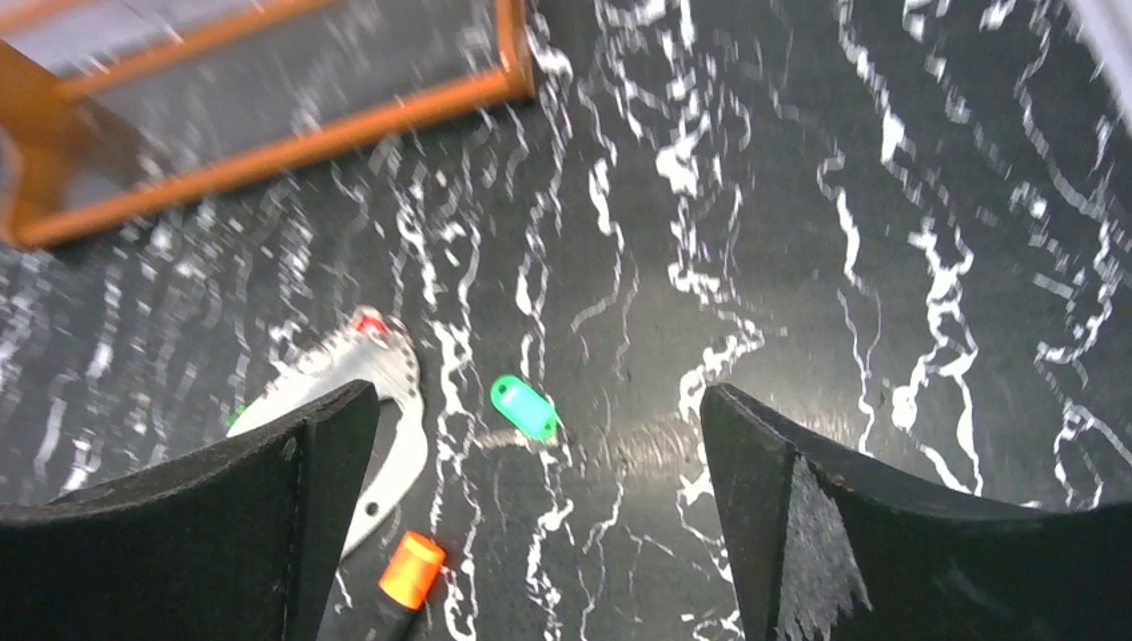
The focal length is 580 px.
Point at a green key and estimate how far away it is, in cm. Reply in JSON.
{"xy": [517, 399], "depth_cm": 35.0}
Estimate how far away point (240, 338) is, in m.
0.434
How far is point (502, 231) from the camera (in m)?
0.397
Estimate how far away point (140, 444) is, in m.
0.428
